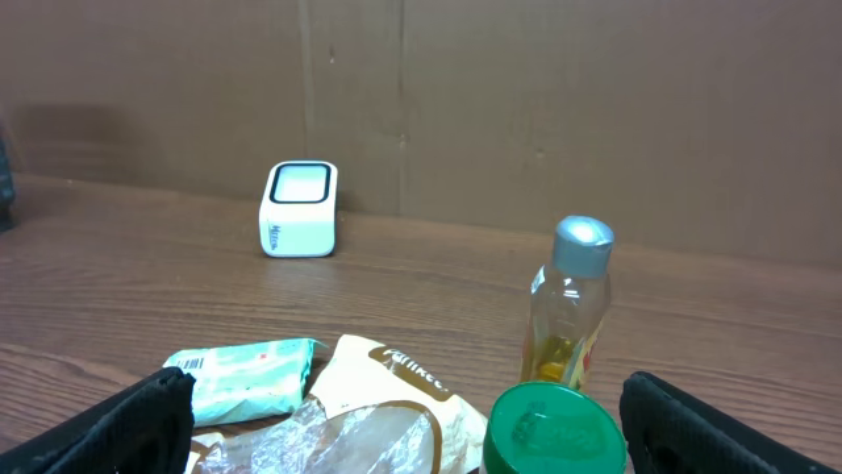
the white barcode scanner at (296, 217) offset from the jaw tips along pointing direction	395 mm
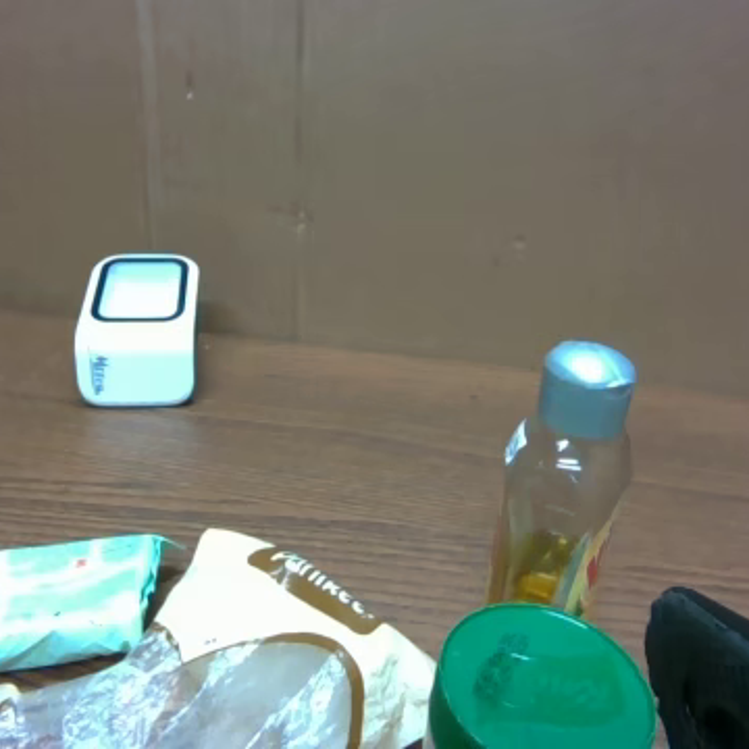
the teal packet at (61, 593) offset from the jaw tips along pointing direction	168 mm
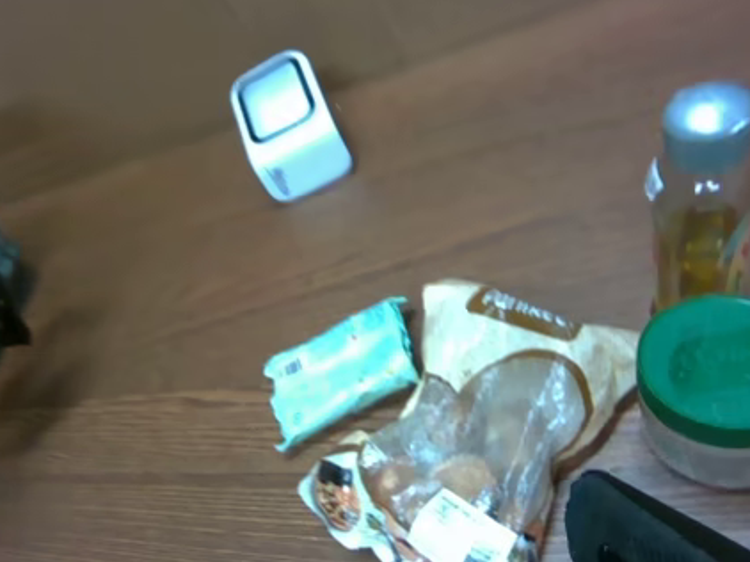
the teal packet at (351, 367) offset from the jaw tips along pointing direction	277 mm
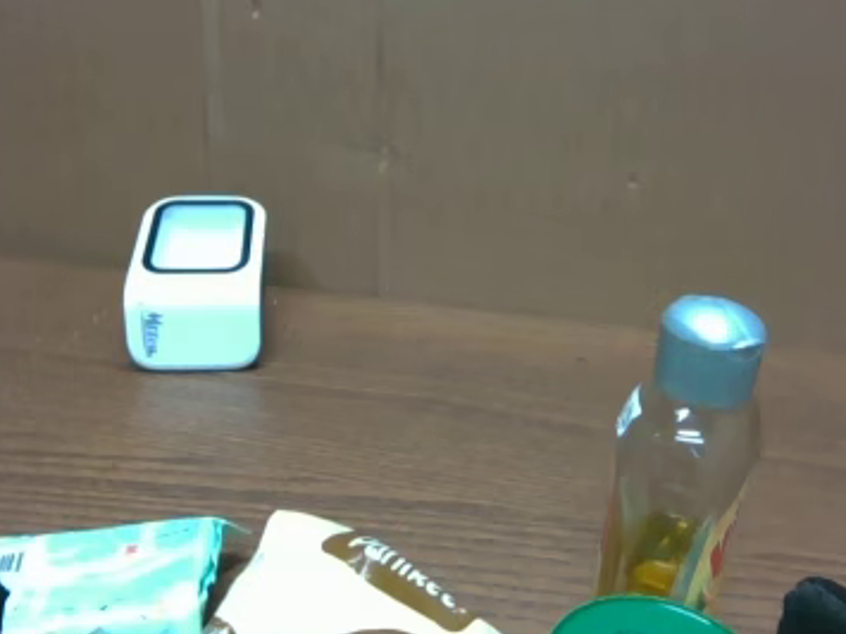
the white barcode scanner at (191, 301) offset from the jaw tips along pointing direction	394 mm
